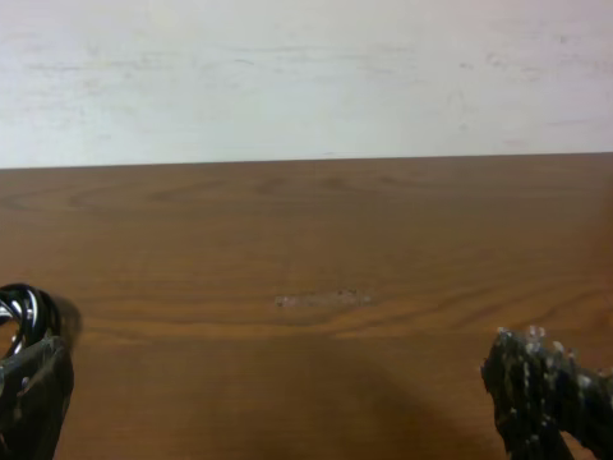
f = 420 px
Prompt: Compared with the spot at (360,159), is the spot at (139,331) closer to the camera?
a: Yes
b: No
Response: a

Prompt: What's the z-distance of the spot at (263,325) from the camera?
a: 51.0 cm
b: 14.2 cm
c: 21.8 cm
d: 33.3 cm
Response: d

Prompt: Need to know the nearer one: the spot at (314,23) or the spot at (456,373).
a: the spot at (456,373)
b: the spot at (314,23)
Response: a

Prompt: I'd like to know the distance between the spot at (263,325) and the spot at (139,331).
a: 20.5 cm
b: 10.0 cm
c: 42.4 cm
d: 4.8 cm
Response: b

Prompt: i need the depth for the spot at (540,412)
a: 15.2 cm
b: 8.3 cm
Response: b

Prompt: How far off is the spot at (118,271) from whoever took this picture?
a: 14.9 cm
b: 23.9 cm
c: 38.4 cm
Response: c

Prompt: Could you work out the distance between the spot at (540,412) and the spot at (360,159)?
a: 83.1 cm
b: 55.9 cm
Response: b

